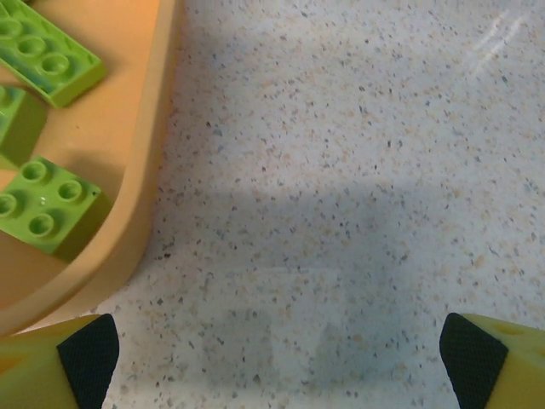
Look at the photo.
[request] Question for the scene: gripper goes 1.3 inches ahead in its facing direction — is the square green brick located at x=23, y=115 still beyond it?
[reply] Yes
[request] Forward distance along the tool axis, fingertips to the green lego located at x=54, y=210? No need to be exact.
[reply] Roughly 2 inches
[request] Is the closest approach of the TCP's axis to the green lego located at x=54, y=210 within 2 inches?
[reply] No
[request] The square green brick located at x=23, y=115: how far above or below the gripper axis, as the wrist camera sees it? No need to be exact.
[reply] Up: 2 inches
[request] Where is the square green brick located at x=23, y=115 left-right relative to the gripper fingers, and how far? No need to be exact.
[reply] Left: 4 inches
